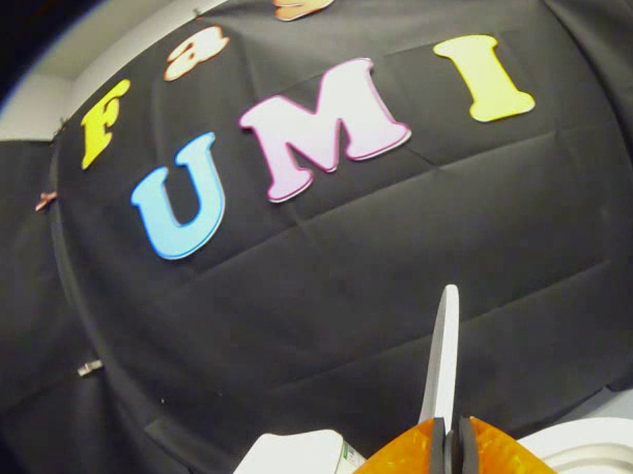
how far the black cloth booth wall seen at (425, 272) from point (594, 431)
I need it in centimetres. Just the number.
46.3
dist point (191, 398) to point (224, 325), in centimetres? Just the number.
32.9
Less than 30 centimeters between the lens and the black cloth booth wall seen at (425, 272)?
no
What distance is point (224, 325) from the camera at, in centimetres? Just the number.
79.7
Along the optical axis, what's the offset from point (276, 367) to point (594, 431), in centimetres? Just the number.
-48.7
